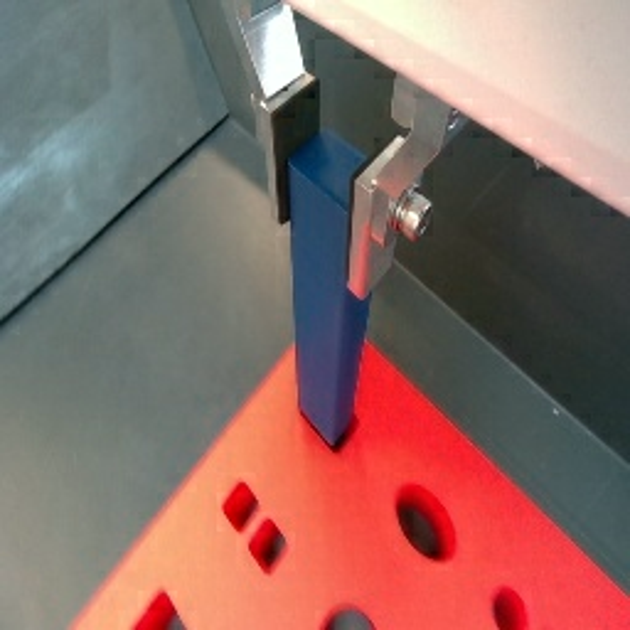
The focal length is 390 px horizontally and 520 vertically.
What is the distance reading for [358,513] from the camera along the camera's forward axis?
0.229 meters

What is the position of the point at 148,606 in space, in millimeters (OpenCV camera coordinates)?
(-92, 127, 221)

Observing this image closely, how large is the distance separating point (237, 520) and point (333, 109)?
10.35 inches

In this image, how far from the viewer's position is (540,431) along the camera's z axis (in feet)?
0.936

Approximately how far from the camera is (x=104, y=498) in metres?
0.294

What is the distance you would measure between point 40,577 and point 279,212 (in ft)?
0.926

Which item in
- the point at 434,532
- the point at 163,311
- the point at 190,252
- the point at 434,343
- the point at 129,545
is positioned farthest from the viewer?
the point at 190,252

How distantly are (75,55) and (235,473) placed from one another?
361 mm

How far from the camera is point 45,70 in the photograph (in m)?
0.375

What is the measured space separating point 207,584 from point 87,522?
128 mm

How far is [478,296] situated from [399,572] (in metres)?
0.173

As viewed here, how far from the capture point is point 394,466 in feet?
0.779

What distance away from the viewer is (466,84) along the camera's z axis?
2.85 inches

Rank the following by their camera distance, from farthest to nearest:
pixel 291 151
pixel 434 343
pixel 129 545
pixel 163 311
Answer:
1. pixel 163 311
2. pixel 434 343
3. pixel 129 545
4. pixel 291 151

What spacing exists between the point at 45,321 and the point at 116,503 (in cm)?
16.4

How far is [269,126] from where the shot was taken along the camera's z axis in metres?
0.128

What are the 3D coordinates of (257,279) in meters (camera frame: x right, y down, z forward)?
(-0.048, -0.025, 0.361)

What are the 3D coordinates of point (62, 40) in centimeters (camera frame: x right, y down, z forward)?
(-24.5, -20.6, 38.0)

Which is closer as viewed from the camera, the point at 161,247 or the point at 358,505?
the point at 358,505

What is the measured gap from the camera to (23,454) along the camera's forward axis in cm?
31.4

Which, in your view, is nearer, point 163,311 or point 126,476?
point 126,476

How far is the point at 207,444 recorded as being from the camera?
304 mm

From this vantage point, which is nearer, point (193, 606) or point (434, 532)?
point (193, 606)
